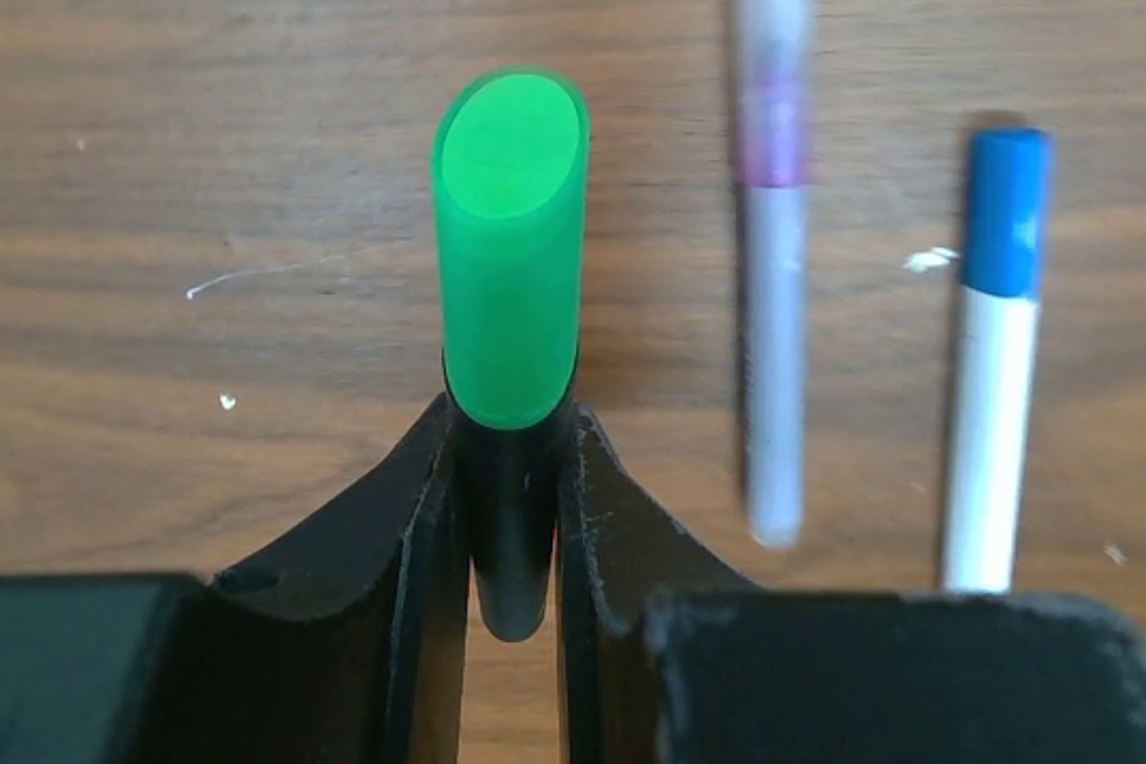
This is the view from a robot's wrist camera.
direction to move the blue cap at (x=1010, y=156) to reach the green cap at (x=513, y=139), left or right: left
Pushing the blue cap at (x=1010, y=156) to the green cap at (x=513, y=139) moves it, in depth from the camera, closer
